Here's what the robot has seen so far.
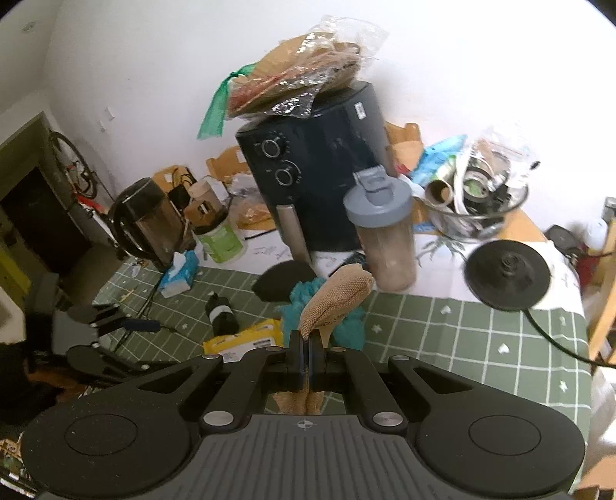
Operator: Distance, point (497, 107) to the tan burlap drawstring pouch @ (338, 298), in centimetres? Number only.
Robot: 63.9
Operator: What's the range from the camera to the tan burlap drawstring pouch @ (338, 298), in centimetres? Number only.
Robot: 13.4
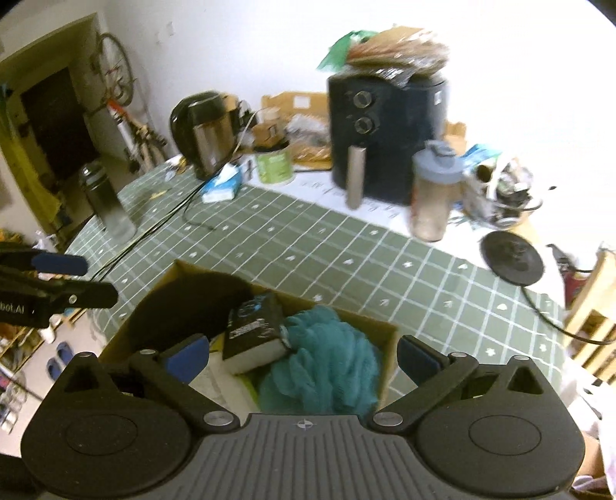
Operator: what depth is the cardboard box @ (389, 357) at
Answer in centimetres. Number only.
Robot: 20.7
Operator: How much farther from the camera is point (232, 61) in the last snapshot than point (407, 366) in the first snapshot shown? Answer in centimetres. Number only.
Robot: 93.4
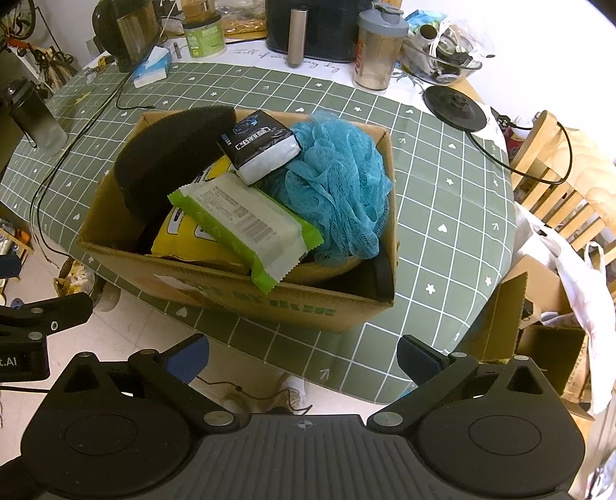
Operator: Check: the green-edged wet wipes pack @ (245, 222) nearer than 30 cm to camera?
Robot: Yep
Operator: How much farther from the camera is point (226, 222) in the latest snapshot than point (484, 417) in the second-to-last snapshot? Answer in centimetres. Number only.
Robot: 12.9
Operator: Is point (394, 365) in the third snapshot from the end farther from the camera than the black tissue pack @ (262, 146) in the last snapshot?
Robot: Nope
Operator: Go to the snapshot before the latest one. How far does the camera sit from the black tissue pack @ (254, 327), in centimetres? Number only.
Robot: 21.2
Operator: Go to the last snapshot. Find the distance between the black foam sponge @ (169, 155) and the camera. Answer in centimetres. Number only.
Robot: 19.6
